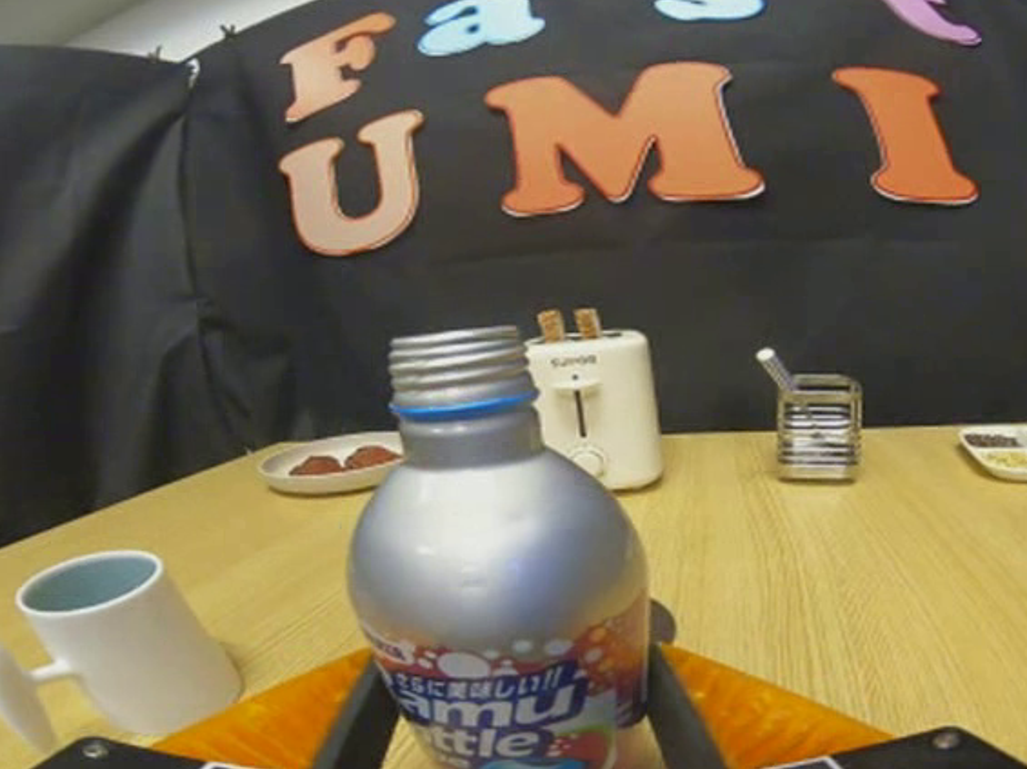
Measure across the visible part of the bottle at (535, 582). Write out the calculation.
Physical span ≈ 6.1 cm
Endpoints: (349, 582), (648, 582)
Span in the image = 648 − 349 = 299 px
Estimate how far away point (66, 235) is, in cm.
73.9
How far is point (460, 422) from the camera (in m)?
0.11
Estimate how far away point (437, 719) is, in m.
0.12
